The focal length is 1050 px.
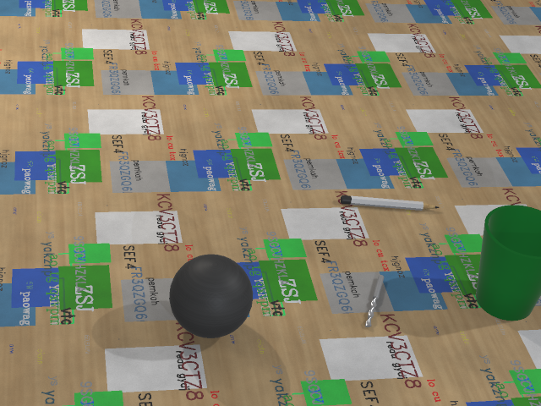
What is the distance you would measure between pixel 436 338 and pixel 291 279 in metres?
0.135

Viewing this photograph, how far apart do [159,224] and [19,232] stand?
0.407ft

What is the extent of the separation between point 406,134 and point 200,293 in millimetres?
401

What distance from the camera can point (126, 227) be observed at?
3.112ft

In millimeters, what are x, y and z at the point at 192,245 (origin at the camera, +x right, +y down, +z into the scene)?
(-70, 38, 939)

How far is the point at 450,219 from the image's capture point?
101.4 centimetres

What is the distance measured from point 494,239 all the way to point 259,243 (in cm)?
21.3

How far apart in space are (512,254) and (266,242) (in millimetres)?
223

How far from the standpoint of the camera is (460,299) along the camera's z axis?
3.023 feet

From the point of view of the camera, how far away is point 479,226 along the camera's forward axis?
1010mm

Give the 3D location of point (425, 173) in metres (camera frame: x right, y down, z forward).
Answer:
(0.158, -0.030, 1.071)

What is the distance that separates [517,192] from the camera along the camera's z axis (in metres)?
1.063

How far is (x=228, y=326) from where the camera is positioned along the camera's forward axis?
819mm

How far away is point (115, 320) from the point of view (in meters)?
0.852

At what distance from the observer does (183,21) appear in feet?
4.178

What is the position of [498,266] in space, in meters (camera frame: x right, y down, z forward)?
(0.189, 0.053, 0.873)

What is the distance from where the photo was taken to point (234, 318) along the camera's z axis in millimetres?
817
